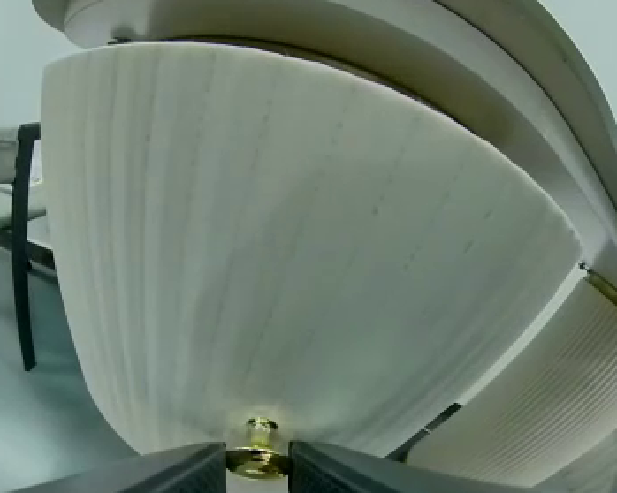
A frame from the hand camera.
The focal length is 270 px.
The photo places the spot at (52,156) at a depth of 69 millimeters.
Seen from the camera, the spot at (101,191) lies at a depth of 69 millimeters.
The range from the camera to the spot at (163,375) is 86 millimeters.
A string stretched from the small round brass knob @ (258,447) to the spot at (285,324) would measure 54 millimeters.
Out of the spot at (9,280) and the spot at (142,297), the one further from the camera is the spot at (9,280).
